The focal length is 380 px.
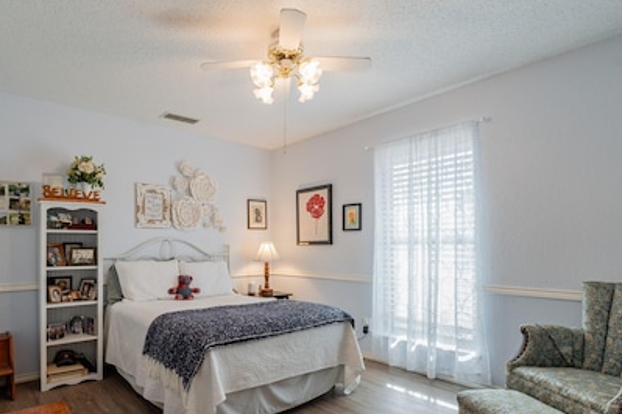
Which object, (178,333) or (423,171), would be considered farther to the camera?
(423,171)

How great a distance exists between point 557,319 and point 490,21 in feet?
7.14

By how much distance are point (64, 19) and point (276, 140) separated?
9.98ft

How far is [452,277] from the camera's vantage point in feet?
11.8

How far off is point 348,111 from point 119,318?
3063 mm

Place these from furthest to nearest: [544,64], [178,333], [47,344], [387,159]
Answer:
1. [387,159]
2. [544,64]
3. [47,344]
4. [178,333]

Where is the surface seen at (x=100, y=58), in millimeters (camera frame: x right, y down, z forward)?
(-1587, -1105, 2744)

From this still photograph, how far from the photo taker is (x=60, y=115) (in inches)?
136

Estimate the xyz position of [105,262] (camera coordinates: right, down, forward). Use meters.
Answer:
(-2.14, 0.57, 3.59)

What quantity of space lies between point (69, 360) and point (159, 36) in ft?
9.44

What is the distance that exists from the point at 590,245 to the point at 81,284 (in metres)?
4.17

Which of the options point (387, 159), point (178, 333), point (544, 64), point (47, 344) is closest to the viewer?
point (178, 333)

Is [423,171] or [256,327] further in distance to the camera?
[423,171]

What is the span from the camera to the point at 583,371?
261 centimetres

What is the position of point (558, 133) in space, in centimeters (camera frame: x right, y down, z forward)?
(178, -51, 329)

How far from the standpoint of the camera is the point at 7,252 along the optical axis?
2.95 meters

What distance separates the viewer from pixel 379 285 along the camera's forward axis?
13.4ft

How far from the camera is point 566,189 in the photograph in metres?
3.22

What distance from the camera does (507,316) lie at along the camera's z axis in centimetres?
338

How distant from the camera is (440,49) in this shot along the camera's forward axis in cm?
307

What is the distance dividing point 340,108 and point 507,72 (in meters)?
1.39

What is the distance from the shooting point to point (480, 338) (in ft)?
11.2

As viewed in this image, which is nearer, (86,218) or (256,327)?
(256,327)
